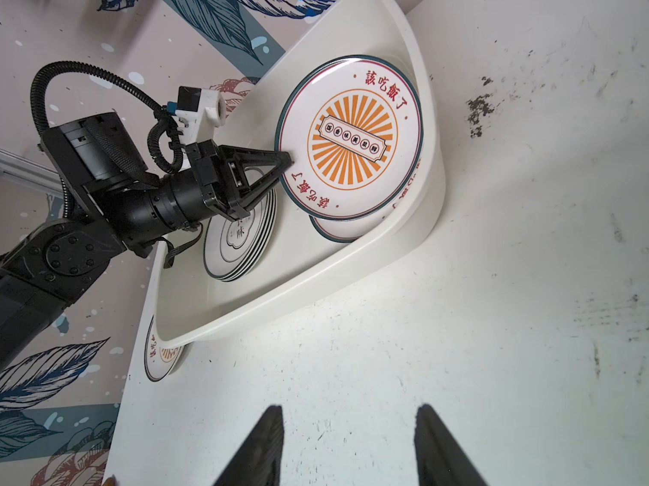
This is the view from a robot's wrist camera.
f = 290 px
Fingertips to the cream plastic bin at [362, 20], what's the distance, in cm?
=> 40.8
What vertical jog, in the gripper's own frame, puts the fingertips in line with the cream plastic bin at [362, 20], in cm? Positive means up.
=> 16.6
